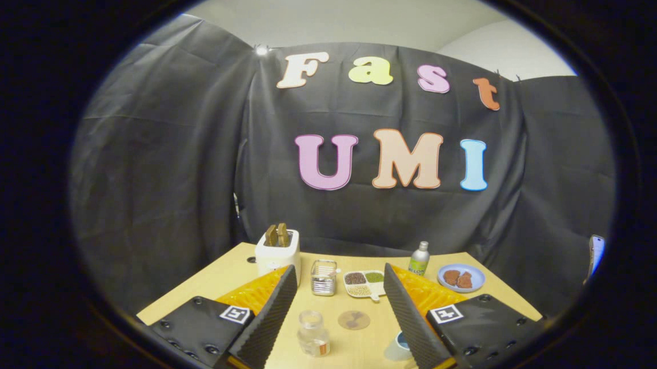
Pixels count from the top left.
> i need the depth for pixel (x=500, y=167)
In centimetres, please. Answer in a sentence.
Pixel (x=500, y=167) has a depth from the camera of 70.7 cm.
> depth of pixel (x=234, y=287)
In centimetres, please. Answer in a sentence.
In camera coordinates, pixel (x=234, y=287) has a depth of 44.4 cm.
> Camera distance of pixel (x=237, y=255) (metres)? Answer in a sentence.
The z-distance from the camera to pixel (x=237, y=255) is 0.659 m.
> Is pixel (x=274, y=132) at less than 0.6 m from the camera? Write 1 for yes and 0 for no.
0
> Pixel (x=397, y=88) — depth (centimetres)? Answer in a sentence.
The depth of pixel (x=397, y=88) is 80.8 cm.
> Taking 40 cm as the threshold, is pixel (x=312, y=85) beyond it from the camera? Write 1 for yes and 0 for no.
1
